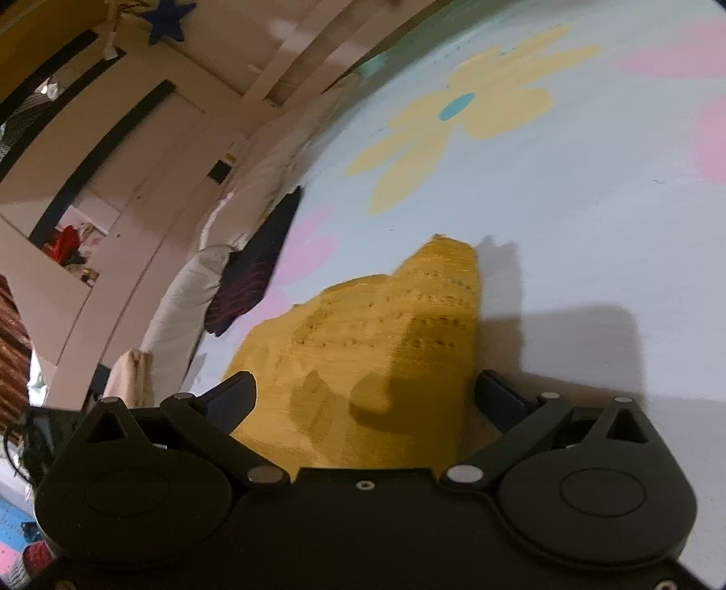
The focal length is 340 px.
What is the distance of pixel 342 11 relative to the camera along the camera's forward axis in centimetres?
64.8

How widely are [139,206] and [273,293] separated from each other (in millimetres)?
721

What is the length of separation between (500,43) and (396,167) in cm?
20.6

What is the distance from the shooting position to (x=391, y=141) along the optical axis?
34.8 cm

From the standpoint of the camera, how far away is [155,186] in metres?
0.809

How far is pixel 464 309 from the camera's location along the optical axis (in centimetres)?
12.7

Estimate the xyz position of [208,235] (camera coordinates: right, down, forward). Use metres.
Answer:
(-0.360, -0.145, 0.695)

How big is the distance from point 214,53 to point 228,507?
4.187ft

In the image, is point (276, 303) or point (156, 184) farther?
point (156, 184)

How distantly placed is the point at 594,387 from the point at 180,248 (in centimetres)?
97.5

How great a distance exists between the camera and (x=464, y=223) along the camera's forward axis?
0.180 metres

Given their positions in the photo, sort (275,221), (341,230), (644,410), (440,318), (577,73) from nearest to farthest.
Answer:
(644,410)
(440,318)
(577,73)
(341,230)
(275,221)

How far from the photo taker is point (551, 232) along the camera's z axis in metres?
0.128

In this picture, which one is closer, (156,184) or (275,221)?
(275,221)

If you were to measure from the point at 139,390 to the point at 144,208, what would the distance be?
56.1 centimetres

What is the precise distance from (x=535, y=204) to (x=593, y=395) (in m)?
0.096

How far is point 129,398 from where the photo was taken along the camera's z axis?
0.463 m

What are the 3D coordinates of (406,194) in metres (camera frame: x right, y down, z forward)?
(0.030, -0.082, 0.255)

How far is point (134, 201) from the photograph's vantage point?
768 millimetres

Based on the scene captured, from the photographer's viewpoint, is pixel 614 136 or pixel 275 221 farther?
pixel 275 221

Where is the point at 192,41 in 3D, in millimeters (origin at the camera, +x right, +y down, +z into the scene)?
(-601, -889, 786)

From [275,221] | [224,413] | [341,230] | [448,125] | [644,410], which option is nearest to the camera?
[644,410]

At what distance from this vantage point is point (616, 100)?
123 mm
